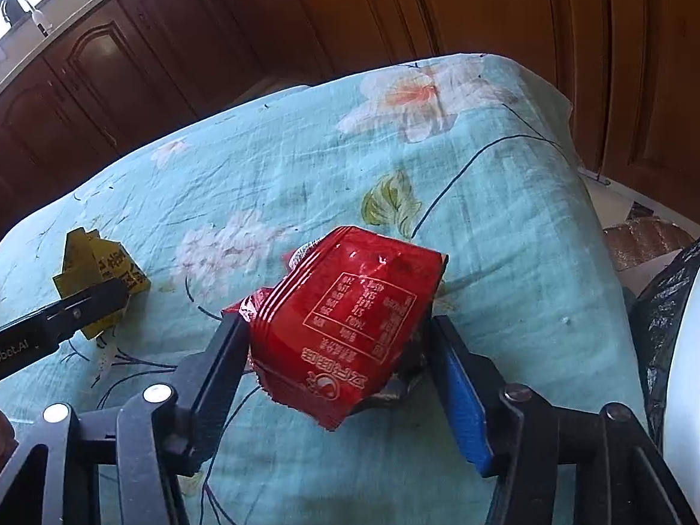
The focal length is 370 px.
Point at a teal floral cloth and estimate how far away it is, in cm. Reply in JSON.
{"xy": [454, 156], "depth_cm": 16.7}
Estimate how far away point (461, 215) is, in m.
0.146
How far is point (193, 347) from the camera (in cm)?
16.2
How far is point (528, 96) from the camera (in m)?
0.193
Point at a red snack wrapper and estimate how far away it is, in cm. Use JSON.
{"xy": [331, 332], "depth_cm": 10.3}
